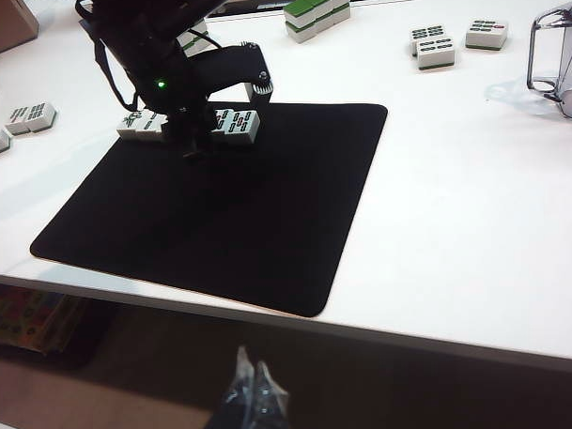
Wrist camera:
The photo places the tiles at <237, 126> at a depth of 524 millimetres.
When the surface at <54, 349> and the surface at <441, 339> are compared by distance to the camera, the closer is the surface at <441, 339>.
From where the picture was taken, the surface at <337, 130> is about 510 millimetres away.
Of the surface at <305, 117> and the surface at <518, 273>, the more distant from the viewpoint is the surface at <305, 117>.
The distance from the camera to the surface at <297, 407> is 1108 millimetres.
